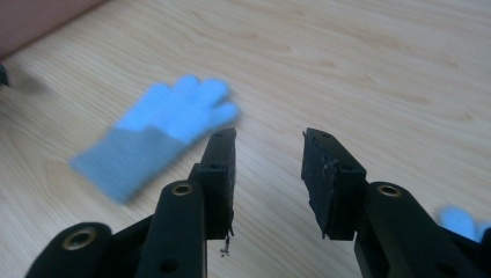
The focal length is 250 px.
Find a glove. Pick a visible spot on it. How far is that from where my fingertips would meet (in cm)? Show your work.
Where the fingertips would meet: at (265, 153), depth: about 11.2 cm
Glove: at (156, 136), depth: about 19.2 cm
Forward = object depth - fingertip depth = 19.2 - 11.2 = 8.0 cm
Right of the fingertips: about -7.6 cm
Down from the fingertips: about -0.9 cm
Distance = sqrt(forward^2 + right^2 + down^2) = sqrt(8.0^2 + (-7.6)^2 + (-0.9)^2) = 11.1 cm
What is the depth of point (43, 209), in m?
0.18
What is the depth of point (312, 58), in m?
0.25
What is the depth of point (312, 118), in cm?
21.1
